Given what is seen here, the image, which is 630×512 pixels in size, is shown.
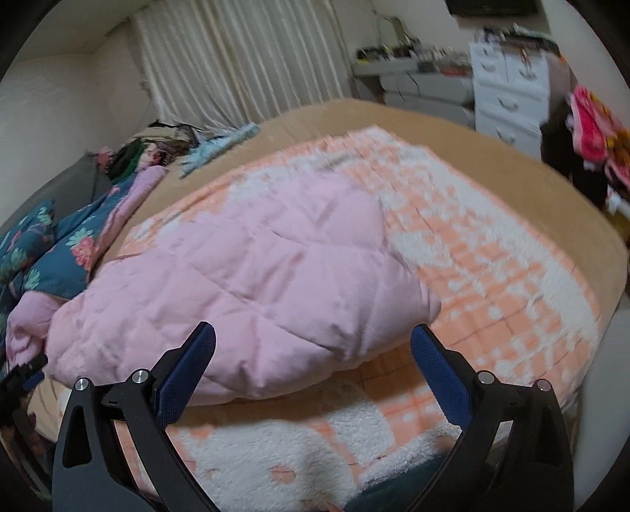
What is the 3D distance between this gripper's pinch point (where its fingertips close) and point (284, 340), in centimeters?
4.5

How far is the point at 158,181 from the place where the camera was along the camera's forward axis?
127.4 cm

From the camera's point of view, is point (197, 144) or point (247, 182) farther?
point (197, 144)

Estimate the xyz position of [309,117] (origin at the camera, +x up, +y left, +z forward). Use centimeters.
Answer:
(76.2, 1.8, 114.6)

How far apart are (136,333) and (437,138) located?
0.730m

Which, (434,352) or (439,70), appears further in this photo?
(439,70)

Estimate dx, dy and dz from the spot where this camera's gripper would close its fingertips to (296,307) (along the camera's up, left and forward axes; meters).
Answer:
(0.002, 0.013, 0.041)

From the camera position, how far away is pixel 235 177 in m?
0.691

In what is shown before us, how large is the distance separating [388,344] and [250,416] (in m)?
0.157

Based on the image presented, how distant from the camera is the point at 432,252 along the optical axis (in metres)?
0.276

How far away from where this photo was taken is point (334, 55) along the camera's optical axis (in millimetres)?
2027

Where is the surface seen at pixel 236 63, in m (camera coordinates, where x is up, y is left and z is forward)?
(2.143, 0.840, 1.906)

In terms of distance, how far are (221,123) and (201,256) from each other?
2751mm

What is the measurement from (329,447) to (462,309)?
183 millimetres

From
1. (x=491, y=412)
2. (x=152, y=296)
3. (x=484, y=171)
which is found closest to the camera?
(x=491, y=412)

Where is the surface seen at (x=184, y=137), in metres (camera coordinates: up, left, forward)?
(1.241, 1.315, 1.994)

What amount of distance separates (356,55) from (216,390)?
321.6 centimetres

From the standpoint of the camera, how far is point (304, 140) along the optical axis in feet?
2.639

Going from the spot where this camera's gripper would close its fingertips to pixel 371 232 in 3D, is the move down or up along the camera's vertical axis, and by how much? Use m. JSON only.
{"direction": "up", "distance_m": 0.057}

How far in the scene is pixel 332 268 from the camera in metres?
0.175

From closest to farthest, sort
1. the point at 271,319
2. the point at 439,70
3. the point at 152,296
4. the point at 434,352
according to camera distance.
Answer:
the point at 434,352
the point at 271,319
the point at 152,296
the point at 439,70

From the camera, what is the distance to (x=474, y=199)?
322mm

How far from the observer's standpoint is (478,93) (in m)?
0.900

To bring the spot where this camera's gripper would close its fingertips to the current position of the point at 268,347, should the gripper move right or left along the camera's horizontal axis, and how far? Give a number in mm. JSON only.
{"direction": "left", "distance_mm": 34}

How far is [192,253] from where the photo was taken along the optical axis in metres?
0.257

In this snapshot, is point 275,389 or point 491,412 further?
point 275,389

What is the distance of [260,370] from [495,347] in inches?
8.29
